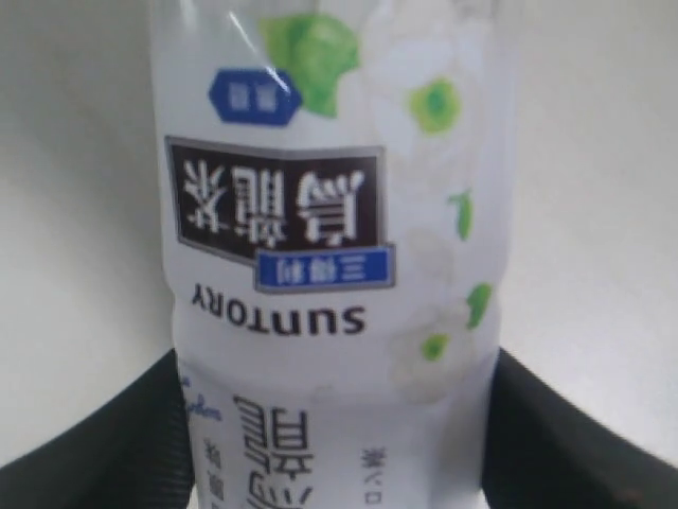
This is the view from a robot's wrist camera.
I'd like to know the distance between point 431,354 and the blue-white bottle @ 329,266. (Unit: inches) It comes to 0.9 inches.
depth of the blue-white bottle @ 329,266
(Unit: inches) I'd estimate 2.9 inches.
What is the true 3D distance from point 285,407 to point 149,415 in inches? They're about 0.9 inches apart.
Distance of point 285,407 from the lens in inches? That's 3.2 inches.
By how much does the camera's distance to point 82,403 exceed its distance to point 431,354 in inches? 3.0 inches behind.
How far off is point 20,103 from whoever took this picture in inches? Approximately 5.1 inches.
